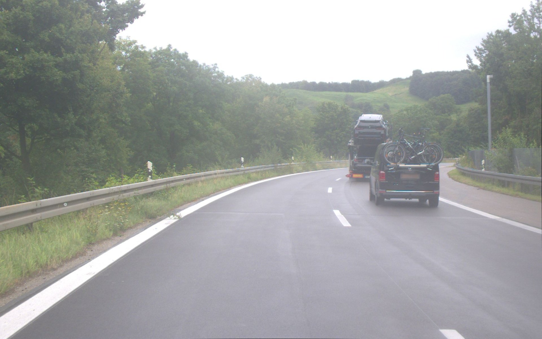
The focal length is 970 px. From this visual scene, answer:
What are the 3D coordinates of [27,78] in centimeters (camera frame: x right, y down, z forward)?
(-691, -250, 2768)

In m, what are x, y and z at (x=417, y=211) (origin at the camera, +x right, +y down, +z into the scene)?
(4.21, 1.27, 27.38)

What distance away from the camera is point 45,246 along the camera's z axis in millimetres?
13319

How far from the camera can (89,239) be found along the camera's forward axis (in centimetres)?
1521

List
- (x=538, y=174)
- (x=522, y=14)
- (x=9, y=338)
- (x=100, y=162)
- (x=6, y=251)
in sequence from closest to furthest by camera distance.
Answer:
1. (x=9, y=338)
2. (x=6, y=251)
3. (x=538, y=174)
4. (x=100, y=162)
5. (x=522, y=14)

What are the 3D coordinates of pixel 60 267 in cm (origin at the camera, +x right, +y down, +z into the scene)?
(-267, 128, 1238)

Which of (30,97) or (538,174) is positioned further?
(538,174)

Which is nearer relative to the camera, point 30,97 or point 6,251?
point 6,251

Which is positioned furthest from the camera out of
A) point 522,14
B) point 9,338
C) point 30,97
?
point 522,14

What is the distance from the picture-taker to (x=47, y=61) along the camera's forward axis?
1094 inches

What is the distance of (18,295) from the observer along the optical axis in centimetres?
1006

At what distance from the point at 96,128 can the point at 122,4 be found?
735 inches

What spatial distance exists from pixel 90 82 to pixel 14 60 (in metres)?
2.48

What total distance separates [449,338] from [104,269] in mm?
5666

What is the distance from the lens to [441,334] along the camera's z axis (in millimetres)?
8477

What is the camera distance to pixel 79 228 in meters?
16.1

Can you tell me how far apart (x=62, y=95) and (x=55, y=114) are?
112cm

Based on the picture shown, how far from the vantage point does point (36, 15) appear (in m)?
28.2

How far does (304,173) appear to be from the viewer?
70.8 meters

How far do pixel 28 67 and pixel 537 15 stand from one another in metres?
38.7

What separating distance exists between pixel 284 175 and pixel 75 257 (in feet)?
165

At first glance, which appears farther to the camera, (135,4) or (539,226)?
(135,4)

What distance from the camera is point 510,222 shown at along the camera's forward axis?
23.3 meters
